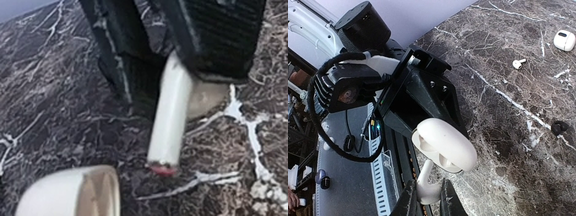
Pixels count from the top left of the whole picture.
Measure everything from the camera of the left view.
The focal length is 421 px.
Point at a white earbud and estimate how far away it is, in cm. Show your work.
Pixel: (171, 113)
Opposite edges: (147, 163), (196, 80)
Size in pixels = √((196 − 147)² + (163 − 80)²) = 96 px
Actual size ≈ 1.9 cm
Distance = focal length × actual size / size in pixels = 421 × 1.9 / 96 = 8.3 cm
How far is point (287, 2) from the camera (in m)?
0.42
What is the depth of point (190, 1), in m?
0.08
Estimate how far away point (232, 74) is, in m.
0.08
